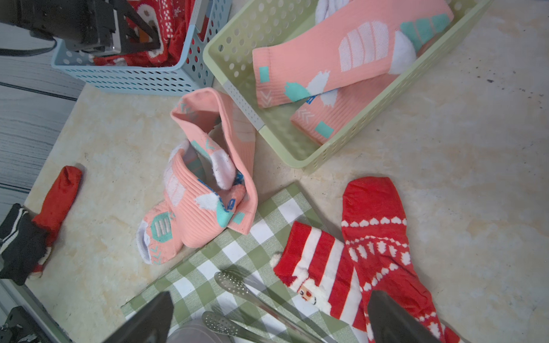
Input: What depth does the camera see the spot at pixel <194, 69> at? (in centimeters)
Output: 31.0 cm
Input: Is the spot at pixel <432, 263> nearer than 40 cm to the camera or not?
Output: Yes
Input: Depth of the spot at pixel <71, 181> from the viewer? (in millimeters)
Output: 390 mm
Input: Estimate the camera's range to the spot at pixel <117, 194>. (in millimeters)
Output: 370 mm
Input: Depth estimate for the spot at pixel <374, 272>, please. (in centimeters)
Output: 21.9 cm
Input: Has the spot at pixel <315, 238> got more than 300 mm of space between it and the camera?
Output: No
